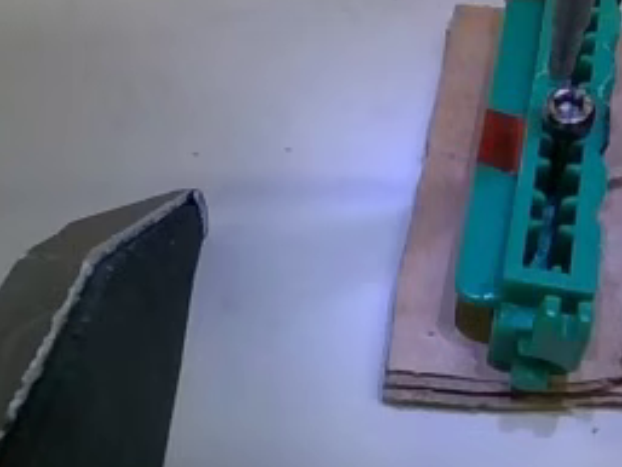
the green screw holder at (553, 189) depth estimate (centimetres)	9.1
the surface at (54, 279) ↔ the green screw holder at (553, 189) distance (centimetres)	4.5
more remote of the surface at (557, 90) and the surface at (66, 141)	surface at (66, 141)
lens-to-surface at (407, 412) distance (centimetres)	9.2
